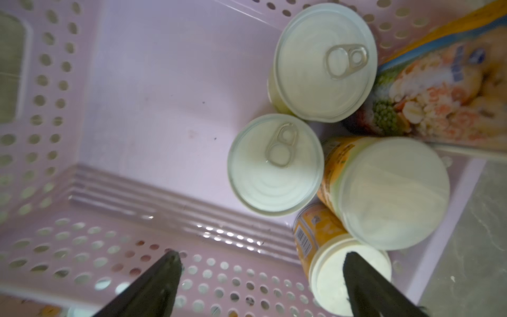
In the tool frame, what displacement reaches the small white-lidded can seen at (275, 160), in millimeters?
12 millimeters right; 25 millimeters up; 61 millimeters forward
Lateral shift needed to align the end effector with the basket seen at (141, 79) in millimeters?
119 millimeters left
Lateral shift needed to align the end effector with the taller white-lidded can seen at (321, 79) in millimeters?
44 millimeters right
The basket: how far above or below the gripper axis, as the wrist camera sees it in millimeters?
75 millimeters up
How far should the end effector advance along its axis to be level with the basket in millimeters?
128 millimeters
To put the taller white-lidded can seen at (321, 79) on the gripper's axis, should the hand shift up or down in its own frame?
up
